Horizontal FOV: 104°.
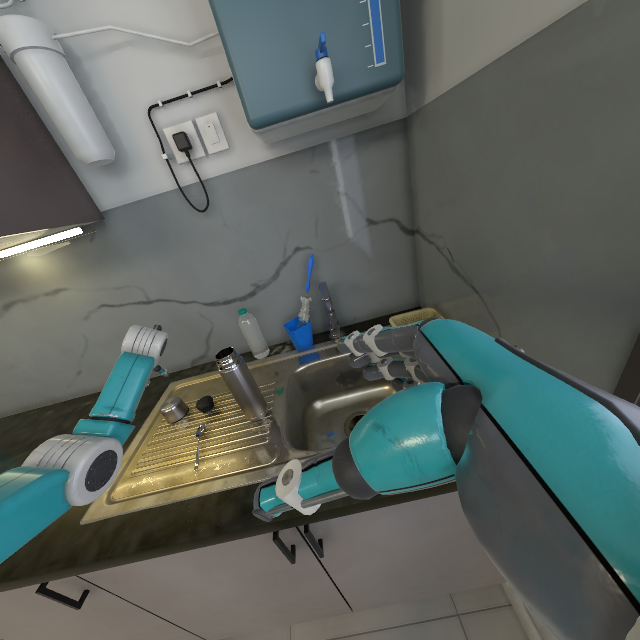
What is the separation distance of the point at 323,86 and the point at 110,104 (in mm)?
592

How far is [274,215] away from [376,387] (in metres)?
0.687

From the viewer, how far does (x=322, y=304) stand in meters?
0.947

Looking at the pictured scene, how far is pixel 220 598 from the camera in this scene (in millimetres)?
705

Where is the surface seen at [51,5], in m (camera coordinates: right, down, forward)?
(-0.598, -0.701, 0.555)

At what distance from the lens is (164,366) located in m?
1.025

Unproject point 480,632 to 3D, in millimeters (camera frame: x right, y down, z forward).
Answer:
(525, 1022, 815)

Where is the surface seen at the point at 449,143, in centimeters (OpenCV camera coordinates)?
(28.1, -38.3, 54.0)

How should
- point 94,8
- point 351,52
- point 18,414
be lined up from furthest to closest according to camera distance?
point 18,414 → point 94,8 → point 351,52

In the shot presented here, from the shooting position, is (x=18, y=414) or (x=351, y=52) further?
(x=18, y=414)

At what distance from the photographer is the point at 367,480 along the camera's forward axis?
0.058 metres

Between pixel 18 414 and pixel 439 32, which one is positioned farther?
pixel 18 414

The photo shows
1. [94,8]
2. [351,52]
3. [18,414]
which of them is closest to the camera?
[351,52]

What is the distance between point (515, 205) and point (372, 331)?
471 millimetres

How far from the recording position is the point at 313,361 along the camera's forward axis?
0.868 metres

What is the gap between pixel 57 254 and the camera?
2.604 ft

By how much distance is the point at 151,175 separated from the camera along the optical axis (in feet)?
2.354

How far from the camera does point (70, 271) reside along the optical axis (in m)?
0.821

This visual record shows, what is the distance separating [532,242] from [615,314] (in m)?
0.151

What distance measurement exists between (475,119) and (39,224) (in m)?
0.937

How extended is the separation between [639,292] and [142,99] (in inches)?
40.93

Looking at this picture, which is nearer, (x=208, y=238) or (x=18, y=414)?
(x=208, y=238)

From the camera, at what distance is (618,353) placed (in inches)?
12.57
